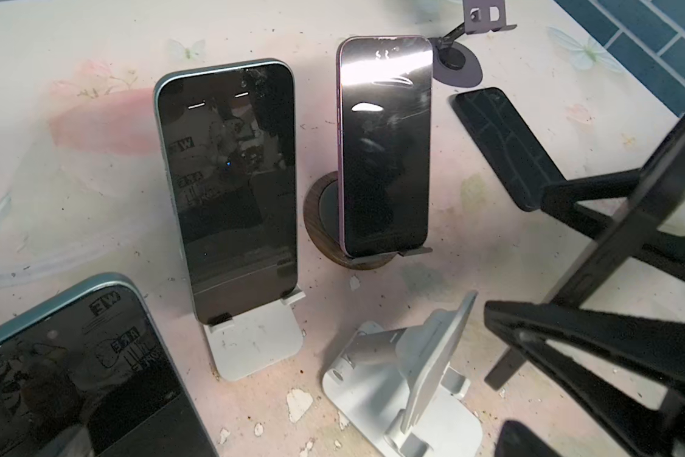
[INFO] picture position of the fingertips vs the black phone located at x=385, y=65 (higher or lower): lower
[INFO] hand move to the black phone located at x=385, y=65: right 0.06 m, up 0.04 m and forward 0.22 m
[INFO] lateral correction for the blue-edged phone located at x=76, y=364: left 0.07 m
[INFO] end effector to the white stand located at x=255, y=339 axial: 0.16 m
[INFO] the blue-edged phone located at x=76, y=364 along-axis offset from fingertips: 0.04 m
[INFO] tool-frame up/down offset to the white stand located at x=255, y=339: down 0.13 m
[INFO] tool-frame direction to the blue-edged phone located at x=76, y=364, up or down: down
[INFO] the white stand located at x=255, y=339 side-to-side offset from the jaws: left 0.03 m
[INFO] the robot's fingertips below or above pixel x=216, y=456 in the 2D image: above
